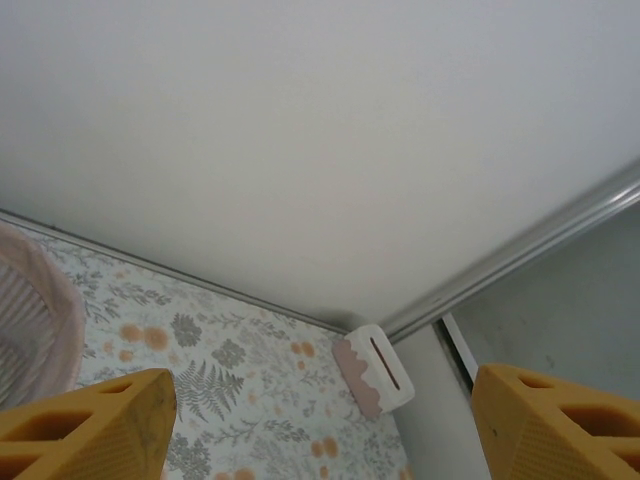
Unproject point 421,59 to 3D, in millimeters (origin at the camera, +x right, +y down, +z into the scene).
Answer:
(153, -261, 565)

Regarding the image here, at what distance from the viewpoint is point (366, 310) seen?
106.6cm

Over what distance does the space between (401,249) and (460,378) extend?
389 millimetres

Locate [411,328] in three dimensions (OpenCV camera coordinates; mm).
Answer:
(260, 239, 1065)

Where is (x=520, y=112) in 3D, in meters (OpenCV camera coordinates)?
(0.357, -0.223, 0.681)

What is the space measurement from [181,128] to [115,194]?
6.25 inches

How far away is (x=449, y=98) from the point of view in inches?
24.64

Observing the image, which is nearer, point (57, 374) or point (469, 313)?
point (57, 374)

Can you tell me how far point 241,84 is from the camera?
0.528 metres

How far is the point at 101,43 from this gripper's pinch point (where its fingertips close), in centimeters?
51.5

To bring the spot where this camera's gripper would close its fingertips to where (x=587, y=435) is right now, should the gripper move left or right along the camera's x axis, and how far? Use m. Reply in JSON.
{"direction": "right", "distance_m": 0.040}

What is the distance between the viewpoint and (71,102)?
0.497 metres

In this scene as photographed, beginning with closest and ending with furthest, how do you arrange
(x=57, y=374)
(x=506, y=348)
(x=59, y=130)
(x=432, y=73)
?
(x=57, y=374), (x=59, y=130), (x=432, y=73), (x=506, y=348)

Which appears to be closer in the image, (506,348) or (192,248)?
(192,248)

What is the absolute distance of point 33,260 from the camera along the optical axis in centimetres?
23.3

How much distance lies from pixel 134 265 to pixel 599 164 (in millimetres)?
955

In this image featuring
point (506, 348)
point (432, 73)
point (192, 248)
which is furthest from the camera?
point (506, 348)

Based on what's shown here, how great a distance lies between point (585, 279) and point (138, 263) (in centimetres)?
93.6

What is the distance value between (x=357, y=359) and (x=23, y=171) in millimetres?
705

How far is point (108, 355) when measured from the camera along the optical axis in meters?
0.537

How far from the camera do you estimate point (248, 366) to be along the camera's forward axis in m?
0.711

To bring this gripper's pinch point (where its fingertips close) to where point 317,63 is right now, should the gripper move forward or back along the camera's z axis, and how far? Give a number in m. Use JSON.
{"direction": "forward", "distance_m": 0.438}

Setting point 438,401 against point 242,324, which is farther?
point 438,401

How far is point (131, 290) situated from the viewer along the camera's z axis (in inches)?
24.63

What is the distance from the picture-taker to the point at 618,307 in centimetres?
81.8

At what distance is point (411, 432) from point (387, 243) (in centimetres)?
53.2

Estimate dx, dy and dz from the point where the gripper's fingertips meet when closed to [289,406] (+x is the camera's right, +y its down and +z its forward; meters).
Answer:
(-0.050, 0.273, 0.632)
